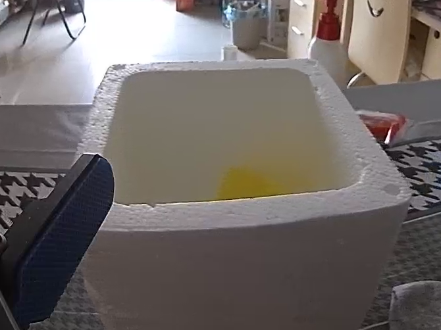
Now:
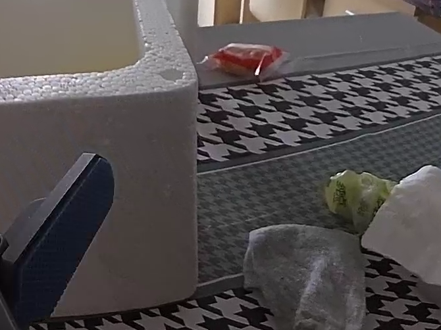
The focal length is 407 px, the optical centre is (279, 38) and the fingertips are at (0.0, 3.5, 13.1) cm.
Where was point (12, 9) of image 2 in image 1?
[197, 101]
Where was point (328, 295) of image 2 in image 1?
out of view
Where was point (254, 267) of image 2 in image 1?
[399, 317]
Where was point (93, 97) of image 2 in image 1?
[341, 214]
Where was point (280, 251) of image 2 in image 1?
[420, 303]
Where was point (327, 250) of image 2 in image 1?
out of view
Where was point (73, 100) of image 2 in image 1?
[326, 217]
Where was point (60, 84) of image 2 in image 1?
[311, 203]
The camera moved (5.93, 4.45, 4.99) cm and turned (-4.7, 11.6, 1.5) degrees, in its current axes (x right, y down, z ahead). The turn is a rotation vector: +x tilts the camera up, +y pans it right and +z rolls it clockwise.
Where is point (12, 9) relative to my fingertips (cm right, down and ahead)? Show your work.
In image 1: (197, 101)
Lens distortion: too large to triangulate
Depth ≈ 23.6 cm
Right of the camera ≈ -18.5 cm
Down from the camera ≈ -2.0 cm
From the fingertips = (right, down, depth) - fingertips = (-18.5, -2.0, 23.6) - (0.0, 3.5, 13.1) = (-18.5, -5.5, 10.5) cm
Would closing now pinch that exact spot? no
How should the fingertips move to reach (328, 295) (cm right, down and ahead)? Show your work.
In image 1: out of view, so can't triangulate
Depth ≈ 19.9 cm
Right of the camera ≈ 2.8 cm
Down from the camera ≈ 14.8 cm
From the fingertips = (right, down, depth) - fingertips = (2.8, 14.8, 19.9) - (0.0, 3.5, 13.1) = (2.8, 11.3, 6.8) cm
Would closing now pinch that exact spot? no
